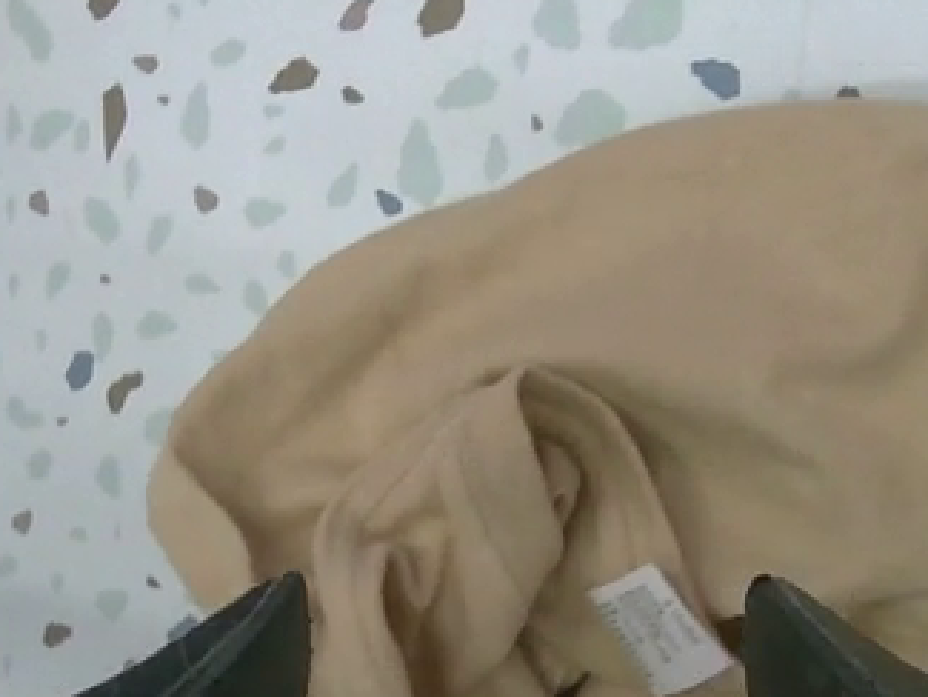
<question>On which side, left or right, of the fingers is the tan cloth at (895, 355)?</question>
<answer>My answer: right.</answer>
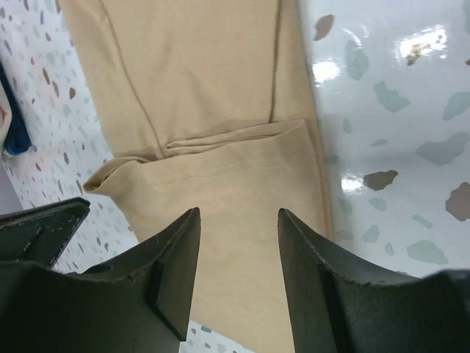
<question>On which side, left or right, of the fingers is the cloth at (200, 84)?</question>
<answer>My answer: left.</answer>
